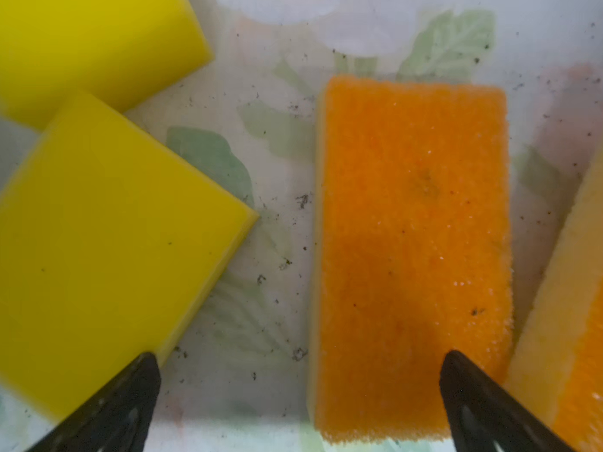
Which direction, left or right, must x grow across the image so that the orange sponge at (411, 296) gets a larger x than the yellow sponge at (63, 25)? Return JSON.
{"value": "right"}

Moving the center of a region of interest from the yellow sponge at (63, 25) over to the orange sponge at (411, 296), is the horizontal move to the left or right? Return JSON.
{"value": "right"}

